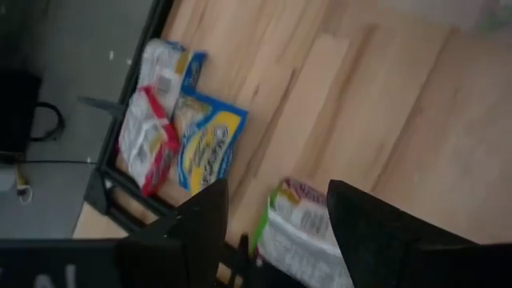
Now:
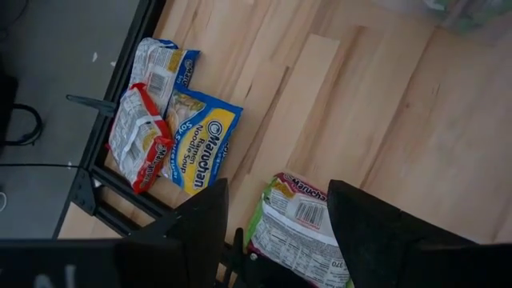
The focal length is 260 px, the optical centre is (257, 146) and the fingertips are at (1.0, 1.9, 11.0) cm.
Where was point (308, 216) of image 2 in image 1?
[314, 224]
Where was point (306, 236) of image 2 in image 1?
[312, 244]
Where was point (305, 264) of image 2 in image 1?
[310, 273]
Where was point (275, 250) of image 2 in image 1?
[280, 257]
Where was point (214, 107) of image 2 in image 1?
[220, 110]
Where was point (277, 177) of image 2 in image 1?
[283, 182]
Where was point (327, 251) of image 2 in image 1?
[333, 262]
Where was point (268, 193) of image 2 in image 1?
[274, 198]
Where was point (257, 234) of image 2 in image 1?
[262, 240]
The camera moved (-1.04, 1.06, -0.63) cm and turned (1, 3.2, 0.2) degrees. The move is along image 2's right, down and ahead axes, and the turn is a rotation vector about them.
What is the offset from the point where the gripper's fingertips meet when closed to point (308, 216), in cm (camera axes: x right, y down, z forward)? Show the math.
Same point in image 1: (314, 224)
Lens distortion: small
Corrected for the turn = (314, 224) rotated by (-1, -3.2, -0.2) degrees = (299, 228)
Shift in y = 228 - 216 = 12 px
Pixels from centre = 228 - 146 = 82 px
Depth = (focal length · move down - pixels from centre · move ahead) / shift = (260 · 1.06 - 82 · (-0.63)) / 12 = (275.6 - (-51.66)) / 12 = 327.26 / 12 = 27.3 cm
Right of the camera = (x - centre x) · depth / focal length = (308 - 257) · 27.3 / 260 = 5.4 cm
Down from the camera = (y - centre y) · depth / focal length = (216 - 146) · 27.3 / 260 = 7.3 cm
Offset = (right, down, depth) - fingertips = (5.4, 7.3, 27.3) - (1.0, 1.9, 11.0) = (4.4, 5.4, 16.3) cm
Would the fingertips close on that exact spot? no
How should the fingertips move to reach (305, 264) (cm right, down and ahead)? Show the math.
Same point in image 1: (310, 273)
Lens distortion: small
Corrected for the turn = (310, 273) rotated by (-1, -3.2, -0.2) degrees = (296, 277)
Shift in y = 277 - 264 = 13 px
Pixels from centre = 277 - 146 = 131 px
Depth = (focal length · move down - pixels from centre · move ahead) / shift = (260 · 1.06 - 131 · (-0.63)) / 13 = (275.6 - (-82.53)) / 13 = 358.13 / 13 = 27.5 cm
Right of the camera = (x - centre x) · depth / focal length = (305 - 257) · 27.5 / 260 = 5.1 cm
Down from the camera = (y - centre y) · depth / focal length = (264 - 146) · 27.5 / 260 = 12.5 cm
Offset = (right, down, depth) - fingertips = (5.1, 12.5, 27.5) - (1.0, 1.9, 11.0) = (4.1, 10.6, 16.5) cm
Would the fingertips close on that exact spot? no
